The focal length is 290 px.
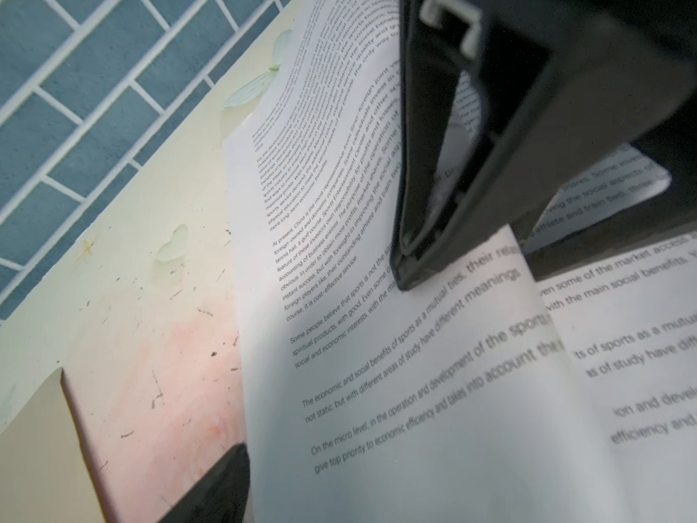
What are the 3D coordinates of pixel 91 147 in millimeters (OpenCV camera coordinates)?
(-274, -113, 340)

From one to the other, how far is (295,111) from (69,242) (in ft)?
1.02

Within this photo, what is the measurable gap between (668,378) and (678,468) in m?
0.02

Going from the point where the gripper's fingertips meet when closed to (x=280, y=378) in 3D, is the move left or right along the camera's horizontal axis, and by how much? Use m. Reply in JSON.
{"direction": "left", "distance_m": 0.038}

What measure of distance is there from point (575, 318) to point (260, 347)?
146 mm

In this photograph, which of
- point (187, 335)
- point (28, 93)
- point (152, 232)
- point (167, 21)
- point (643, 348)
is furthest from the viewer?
point (167, 21)

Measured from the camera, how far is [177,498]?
5.52 inches

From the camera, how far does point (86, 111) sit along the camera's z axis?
0.33 m

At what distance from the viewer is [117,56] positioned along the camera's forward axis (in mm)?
324

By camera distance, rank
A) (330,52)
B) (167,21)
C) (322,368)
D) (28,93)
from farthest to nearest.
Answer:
(167,21) > (28,93) > (330,52) > (322,368)

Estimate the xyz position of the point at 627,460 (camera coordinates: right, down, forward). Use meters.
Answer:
(0.086, 0.057, 0.081)

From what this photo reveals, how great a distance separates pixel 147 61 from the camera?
339 millimetres

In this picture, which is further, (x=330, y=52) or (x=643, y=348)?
(x=330, y=52)

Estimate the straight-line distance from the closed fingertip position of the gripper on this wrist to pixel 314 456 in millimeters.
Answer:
40

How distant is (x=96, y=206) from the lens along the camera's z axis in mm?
359

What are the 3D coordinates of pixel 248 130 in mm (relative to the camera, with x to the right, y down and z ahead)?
(-87, -106, 269)

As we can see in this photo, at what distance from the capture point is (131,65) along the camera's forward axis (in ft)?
1.09

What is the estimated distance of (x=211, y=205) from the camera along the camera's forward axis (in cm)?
24.2

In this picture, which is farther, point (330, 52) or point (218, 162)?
point (218, 162)

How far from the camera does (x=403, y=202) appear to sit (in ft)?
0.31

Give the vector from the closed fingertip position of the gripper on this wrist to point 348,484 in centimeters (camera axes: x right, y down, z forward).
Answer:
(-0.4, 2.4, 1.9)

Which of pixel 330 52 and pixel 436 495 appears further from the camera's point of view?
pixel 330 52

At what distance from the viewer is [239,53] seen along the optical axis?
38.5 centimetres

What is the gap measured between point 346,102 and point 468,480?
0.649 feet

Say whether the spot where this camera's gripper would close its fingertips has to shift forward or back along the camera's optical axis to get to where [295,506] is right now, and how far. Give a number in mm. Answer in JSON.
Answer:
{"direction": "forward", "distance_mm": 24}

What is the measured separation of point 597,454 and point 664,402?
2.6 centimetres

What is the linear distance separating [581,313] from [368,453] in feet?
0.31
